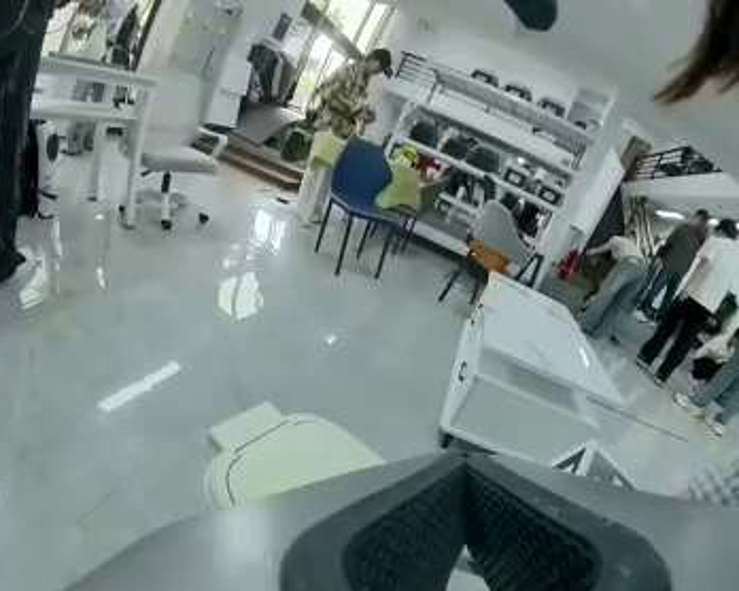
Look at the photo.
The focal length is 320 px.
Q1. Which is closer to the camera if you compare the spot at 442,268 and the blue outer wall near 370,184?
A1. This image doesn't seem to have a blue outer wall in it.

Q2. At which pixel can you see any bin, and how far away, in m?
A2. 275,453, 0.41 m

